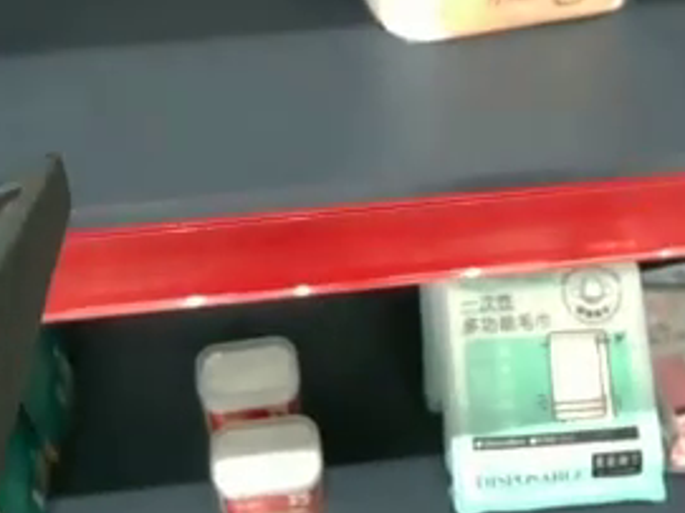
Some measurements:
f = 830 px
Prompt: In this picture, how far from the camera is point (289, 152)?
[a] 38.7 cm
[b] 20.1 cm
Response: a

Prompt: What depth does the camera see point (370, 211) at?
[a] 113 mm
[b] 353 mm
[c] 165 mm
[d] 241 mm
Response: b

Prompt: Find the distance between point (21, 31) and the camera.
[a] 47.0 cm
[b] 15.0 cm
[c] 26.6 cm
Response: a

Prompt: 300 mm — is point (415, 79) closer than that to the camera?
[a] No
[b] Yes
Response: a

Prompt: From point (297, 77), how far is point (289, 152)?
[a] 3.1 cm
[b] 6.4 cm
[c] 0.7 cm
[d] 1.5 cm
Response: b

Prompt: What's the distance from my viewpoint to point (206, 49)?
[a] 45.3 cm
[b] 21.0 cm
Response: a

